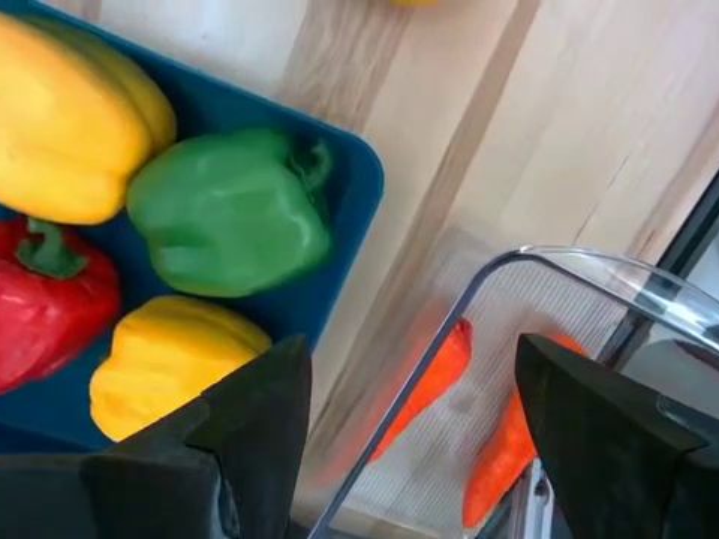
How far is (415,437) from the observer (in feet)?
1.055

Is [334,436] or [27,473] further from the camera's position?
[334,436]

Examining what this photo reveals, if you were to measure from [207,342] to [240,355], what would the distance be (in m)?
0.017

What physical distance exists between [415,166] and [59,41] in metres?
0.164

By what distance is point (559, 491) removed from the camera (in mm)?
86

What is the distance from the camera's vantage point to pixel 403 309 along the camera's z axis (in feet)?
0.945

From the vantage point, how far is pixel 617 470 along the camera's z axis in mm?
69

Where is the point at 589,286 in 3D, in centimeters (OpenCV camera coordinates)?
(8.2, 0.6, 17.1)

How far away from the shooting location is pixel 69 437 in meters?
0.310

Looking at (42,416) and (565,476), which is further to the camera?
(42,416)

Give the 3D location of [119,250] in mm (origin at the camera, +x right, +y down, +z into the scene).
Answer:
(-129, -10, 262)

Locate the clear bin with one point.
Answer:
(664, 306)

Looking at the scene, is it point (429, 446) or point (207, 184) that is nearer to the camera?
point (207, 184)

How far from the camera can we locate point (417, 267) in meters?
0.279

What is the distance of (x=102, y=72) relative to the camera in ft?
0.614

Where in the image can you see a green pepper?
[231,210]

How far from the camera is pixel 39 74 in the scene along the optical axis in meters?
0.172

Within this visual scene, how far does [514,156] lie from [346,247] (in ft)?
0.376

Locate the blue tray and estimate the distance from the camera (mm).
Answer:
(351,165), 218 mm

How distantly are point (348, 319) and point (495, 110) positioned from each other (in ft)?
0.465
